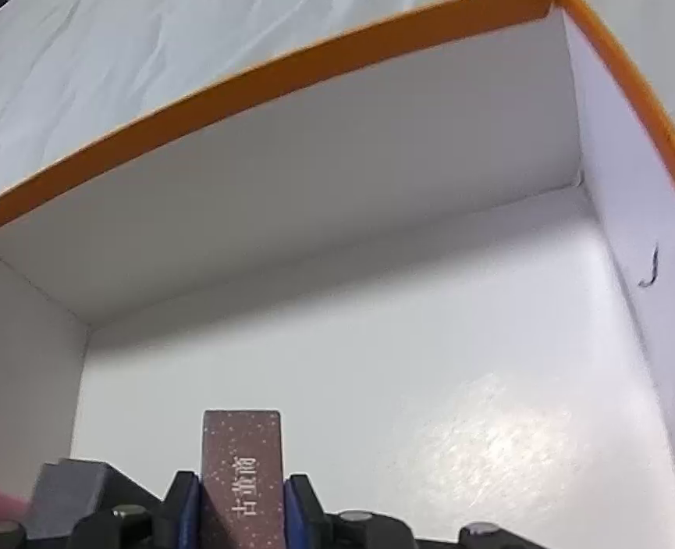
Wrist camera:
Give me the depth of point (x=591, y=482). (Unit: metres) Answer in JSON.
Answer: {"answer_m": 0.178}
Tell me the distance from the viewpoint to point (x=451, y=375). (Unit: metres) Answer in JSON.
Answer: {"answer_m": 0.219}
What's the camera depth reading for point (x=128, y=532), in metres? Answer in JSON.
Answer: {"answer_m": 0.083}
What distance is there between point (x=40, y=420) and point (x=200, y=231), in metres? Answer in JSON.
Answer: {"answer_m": 0.125}
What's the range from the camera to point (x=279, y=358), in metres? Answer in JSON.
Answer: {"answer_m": 0.252}
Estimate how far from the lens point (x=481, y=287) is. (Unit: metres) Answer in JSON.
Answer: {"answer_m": 0.235}
